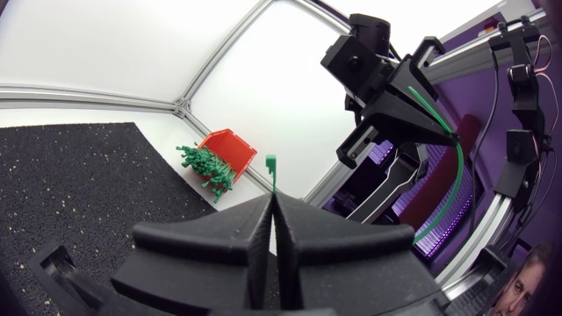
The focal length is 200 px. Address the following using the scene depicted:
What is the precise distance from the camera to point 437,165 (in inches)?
74.22

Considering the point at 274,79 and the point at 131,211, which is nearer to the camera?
the point at 131,211

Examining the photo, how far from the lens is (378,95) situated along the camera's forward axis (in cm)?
15.8

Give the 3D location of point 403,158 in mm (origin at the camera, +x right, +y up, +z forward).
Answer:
(307, -36, 394)

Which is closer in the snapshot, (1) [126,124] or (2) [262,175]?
(1) [126,124]

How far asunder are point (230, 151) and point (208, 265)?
0.69m

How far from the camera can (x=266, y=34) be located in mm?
796

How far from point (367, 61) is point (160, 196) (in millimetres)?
421

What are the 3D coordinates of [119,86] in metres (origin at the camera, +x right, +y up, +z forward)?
(-0.485, 0.180, 0.478)

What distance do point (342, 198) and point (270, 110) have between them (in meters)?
1.34

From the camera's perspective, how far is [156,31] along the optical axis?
462 millimetres

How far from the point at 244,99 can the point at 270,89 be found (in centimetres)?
11.7

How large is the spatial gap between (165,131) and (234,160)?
0.883 ft

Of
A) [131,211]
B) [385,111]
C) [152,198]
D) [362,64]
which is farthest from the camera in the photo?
[152,198]

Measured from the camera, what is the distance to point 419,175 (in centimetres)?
36.2

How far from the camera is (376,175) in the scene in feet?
5.82

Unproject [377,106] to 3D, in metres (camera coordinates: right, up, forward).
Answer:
(0.086, 0.030, 0.145)

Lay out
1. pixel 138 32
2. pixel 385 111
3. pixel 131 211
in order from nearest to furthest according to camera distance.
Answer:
pixel 385 111, pixel 131 211, pixel 138 32

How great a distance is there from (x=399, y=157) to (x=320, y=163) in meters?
0.43

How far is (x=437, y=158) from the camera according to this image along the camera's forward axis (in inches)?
85.75

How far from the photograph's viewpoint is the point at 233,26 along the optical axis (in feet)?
2.55

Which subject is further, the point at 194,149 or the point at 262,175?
the point at 262,175

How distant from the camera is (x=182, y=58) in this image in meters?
0.67
